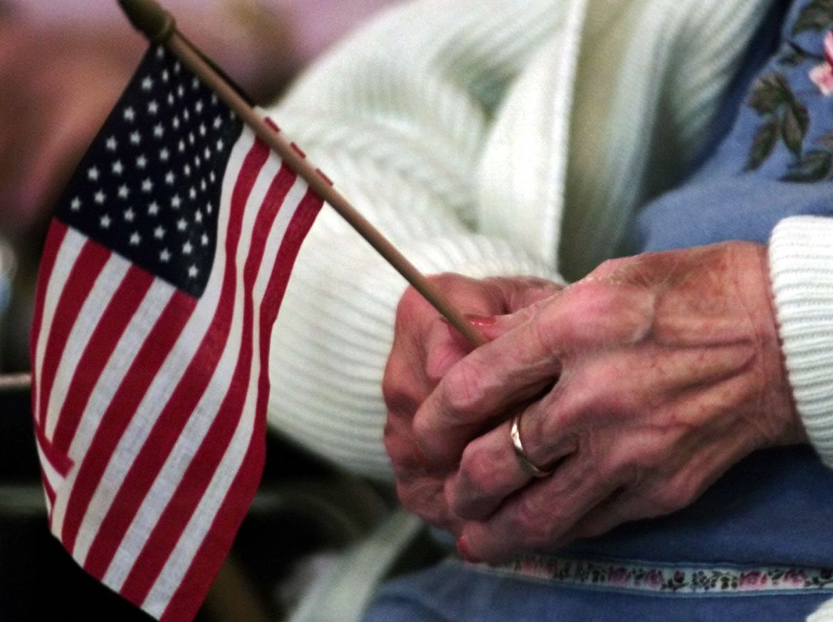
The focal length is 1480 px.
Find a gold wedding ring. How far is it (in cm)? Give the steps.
Location: (522, 452)
Endpoints: (512, 417), (538, 476)
Size in pixels = √((538 - 512)² + (476 - 417)²) = 64 px
Real size ≈ 2.0 cm
Distance from the camera = focal length · real size / size in pixels = 1480 · 2.0 / 64 = 46.2 cm
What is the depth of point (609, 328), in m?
0.435
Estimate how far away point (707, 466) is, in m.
0.463
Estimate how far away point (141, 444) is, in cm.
44.8
